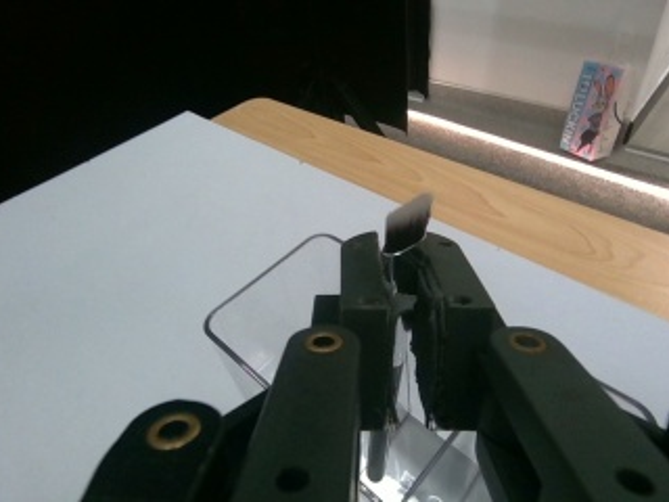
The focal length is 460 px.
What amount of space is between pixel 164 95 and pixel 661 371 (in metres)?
1.272

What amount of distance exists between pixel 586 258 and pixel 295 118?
35.5 cm

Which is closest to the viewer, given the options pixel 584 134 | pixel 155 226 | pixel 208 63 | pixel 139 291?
pixel 139 291

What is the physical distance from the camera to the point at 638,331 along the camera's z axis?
0.244m

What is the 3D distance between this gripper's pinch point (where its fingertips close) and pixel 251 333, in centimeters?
8.1

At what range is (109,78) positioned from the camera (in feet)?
3.668

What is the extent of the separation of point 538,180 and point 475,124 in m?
0.403

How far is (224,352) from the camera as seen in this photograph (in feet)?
0.490

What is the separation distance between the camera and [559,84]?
1511 millimetres

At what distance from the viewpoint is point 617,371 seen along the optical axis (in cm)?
23.0

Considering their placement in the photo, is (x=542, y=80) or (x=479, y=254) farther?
(x=542, y=80)

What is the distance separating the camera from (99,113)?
113.3 cm

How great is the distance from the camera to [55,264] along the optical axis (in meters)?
0.362

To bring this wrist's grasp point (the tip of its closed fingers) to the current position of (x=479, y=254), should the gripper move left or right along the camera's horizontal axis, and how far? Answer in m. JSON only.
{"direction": "right", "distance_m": 0.085}

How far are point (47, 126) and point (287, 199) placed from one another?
0.954 meters

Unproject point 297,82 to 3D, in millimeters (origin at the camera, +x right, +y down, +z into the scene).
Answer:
(-120, -560, 1516)

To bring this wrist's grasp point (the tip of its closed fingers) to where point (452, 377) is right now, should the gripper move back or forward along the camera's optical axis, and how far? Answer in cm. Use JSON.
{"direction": "back", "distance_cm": 3.5}

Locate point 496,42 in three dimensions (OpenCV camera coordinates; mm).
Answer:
(573, -734, 1576)

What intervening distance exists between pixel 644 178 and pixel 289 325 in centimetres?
152.7

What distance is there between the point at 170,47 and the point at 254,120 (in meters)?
0.817

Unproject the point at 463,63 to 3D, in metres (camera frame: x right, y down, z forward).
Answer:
(0.494, -0.718, 1.720)

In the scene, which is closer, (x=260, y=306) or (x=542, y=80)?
(x=260, y=306)

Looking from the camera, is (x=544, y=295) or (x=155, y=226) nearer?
(x=544, y=295)

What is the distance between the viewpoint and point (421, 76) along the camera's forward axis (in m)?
1.840

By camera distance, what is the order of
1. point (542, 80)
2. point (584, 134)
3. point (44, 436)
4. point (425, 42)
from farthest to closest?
point (425, 42)
point (542, 80)
point (584, 134)
point (44, 436)

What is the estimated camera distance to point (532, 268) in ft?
0.947

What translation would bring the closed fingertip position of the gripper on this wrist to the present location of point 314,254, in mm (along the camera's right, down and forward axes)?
(-21, -5, 73)
